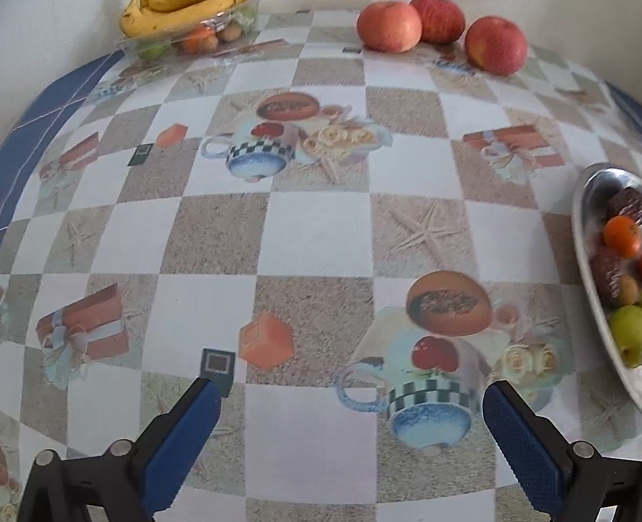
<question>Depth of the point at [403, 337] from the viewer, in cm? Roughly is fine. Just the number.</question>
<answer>16</answer>
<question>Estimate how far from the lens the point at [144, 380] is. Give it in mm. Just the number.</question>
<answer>154</answer>
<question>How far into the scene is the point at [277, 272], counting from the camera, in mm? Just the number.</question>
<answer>182</answer>
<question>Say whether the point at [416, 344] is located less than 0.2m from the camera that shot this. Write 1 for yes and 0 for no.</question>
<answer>1</answer>
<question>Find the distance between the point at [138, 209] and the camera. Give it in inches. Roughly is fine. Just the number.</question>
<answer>8</answer>
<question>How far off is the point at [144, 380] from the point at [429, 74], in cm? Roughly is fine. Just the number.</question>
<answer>35</answer>
